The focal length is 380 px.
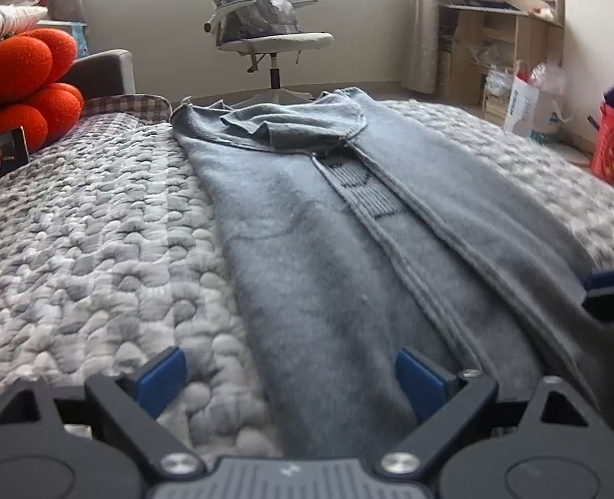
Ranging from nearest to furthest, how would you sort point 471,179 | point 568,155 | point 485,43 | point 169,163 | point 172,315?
point 172,315
point 471,179
point 169,163
point 568,155
point 485,43

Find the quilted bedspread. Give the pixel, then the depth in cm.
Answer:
(57, 242), 23.1 cm

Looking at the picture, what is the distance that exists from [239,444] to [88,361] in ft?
0.26

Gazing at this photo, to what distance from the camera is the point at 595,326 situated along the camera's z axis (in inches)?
6.02

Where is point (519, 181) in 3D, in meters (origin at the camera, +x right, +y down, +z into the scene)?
(0.196, -0.063, 0.303)

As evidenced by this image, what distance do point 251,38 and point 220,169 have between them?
1.67m

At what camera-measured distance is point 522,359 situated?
149 mm

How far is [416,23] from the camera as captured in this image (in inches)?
84.91

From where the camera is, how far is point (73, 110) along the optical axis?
1.864 ft

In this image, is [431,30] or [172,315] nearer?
[172,315]

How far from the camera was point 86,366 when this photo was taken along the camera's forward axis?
143mm

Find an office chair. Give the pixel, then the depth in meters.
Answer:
(293, 41), 1.565 meters

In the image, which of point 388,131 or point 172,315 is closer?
point 172,315

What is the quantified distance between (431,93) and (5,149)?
2513 mm

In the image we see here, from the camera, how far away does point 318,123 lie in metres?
0.37

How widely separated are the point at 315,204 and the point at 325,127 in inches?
6.31

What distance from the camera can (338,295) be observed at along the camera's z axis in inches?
6.95

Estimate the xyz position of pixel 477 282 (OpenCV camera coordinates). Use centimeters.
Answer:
(9.1, 1.7, 18.5)

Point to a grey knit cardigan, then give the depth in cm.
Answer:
(324, 232), 21.1 cm

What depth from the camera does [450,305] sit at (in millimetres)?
172
